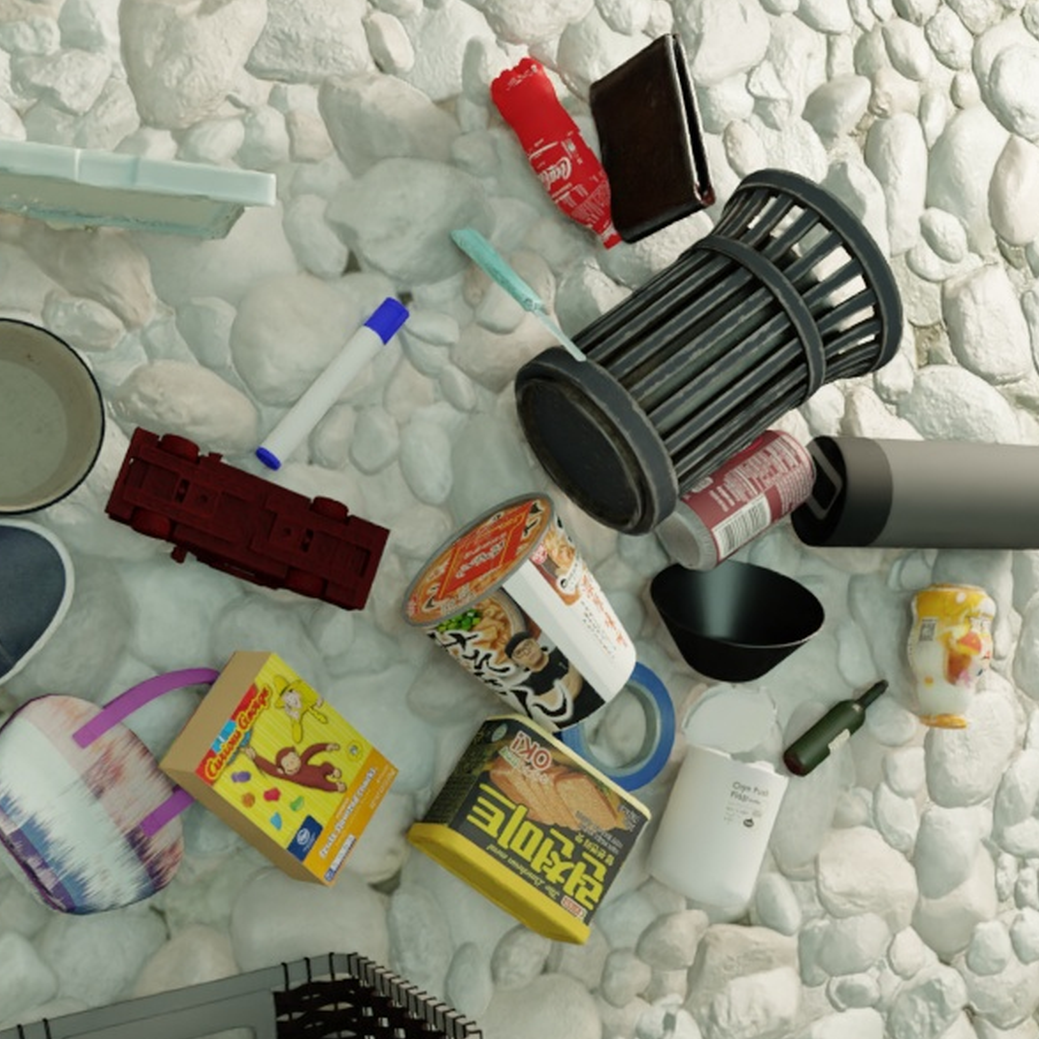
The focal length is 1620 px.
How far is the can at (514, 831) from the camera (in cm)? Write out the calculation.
Opposite edges: (452, 769), (615, 880)
Actual size ~ 13.2 cm
Apparent size = sqrt((615 - 452)**2 + (880 - 769)**2) = 197 px
Distance from the camera = focal length * actual size / apparent size = 1620 * 13.2 / 197 = 108.5 cm
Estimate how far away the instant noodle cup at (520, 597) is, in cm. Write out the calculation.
Opposite edges: (464, 529), (589, 717)
Actual size ~ 14.9 cm
Apparent size = sqrt((589 - 464)**2 + (717 - 529)**2) = 226 px
Distance from the camera = focal length * actual size / apparent size = 1620 * 14.9 / 226 = 106.8 cm
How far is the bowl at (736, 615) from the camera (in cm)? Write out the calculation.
Opposite edges: (654, 608), (824, 609)
Actual size ~ 12.0 cm
Apparent size = sqrt((824 - 654)**2 + (609 - 608)**2) = 170 px
Distance from the camera = focal length * actual size / apparent size = 1620 * 12.0 / 170 = 114.4 cm
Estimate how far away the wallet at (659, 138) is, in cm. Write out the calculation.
Opposite edges: (633, 55), (667, 226)
Actual size ~ 12.2 cm
Apparent size = sqrt((667 - 633)**2 + (226 - 55)**2) = 174 px
Distance from the camera = focal length * actual size / apparent size = 1620 * 12.2 / 174 = 113.6 cm
